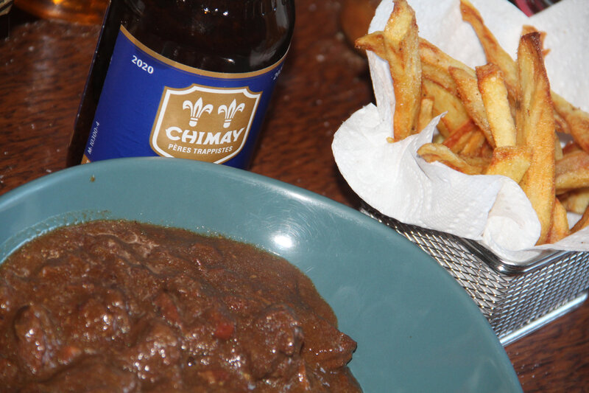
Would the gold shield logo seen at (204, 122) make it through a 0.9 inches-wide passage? no
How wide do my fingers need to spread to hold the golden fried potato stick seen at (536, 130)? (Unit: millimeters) 14 millimeters
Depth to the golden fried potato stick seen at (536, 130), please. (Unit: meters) 0.376 meters
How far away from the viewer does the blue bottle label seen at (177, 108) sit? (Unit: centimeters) 36.2 centimeters
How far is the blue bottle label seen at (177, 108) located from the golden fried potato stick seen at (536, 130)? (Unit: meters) 0.139 meters
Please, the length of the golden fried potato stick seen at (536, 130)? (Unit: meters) 0.080 meters
